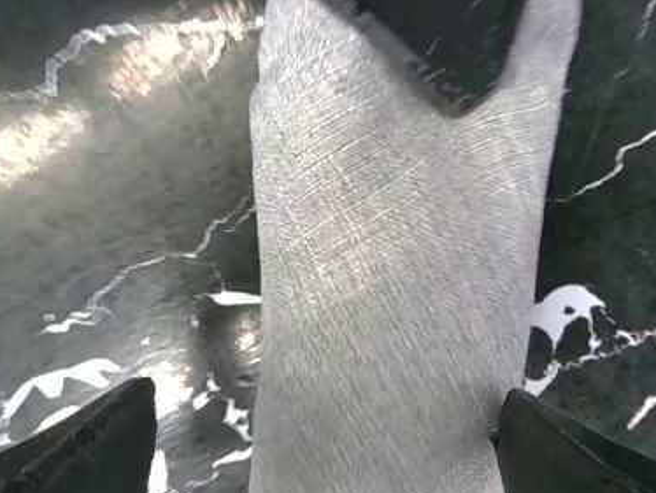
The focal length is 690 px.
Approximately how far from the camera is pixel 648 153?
170 mm

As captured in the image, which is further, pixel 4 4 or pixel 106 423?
pixel 4 4

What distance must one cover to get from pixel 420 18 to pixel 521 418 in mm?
74

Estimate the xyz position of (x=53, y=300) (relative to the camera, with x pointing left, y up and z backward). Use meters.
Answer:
(0.072, -0.014, -0.178)

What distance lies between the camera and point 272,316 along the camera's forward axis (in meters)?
0.150

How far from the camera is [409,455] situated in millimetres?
142

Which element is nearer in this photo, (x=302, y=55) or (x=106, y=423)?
(x=106, y=423)

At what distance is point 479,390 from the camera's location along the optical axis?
0.481 feet

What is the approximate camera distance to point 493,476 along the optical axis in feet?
0.492

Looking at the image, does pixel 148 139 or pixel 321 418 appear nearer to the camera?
pixel 321 418

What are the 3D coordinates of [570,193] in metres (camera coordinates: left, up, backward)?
(-0.060, 0.013, -0.172)

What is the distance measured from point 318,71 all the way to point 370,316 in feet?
0.166

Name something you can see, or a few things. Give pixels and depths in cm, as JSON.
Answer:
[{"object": "napkin roll", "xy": [390, 237], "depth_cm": 14.1}]

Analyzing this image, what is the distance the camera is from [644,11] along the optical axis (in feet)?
0.548

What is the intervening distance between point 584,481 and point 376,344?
5.5 cm

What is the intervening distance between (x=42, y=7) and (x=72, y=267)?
2.49 inches

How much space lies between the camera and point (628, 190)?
0.171m

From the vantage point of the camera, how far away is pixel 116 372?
7.08 inches
